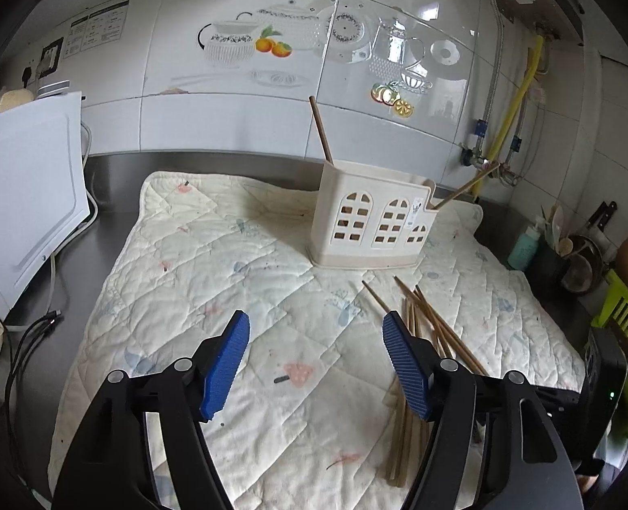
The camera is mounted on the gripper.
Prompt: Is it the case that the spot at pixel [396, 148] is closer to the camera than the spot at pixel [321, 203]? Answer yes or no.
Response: no

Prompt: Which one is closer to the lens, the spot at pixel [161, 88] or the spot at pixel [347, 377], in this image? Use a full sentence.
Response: Of the spot at pixel [161, 88] and the spot at pixel [347, 377], the camera is closer to the spot at pixel [347, 377].

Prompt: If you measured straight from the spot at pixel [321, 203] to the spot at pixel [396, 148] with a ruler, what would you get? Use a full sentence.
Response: The spot at pixel [321, 203] and the spot at pixel [396, 148] are 10.1 inches apart.

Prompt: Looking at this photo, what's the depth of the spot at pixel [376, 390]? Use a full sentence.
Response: In this image, the depth of the spot at pixel [376, 390] is roughly 8.1 inches.

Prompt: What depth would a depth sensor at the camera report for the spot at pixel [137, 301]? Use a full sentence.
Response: The camera is separated from the spot at pixel [137, 301] by 9.0 inches.

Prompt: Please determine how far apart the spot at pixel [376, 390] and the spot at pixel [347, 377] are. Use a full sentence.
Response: Measured in 3D, the distance from the spot at pixel [376, 390] to the spot at pixel [347, 377] is 1.3 inches.

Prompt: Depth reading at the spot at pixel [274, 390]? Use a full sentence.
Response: Measured from the camera, the spot at pixel [274, 390] is 7.5 inches away.

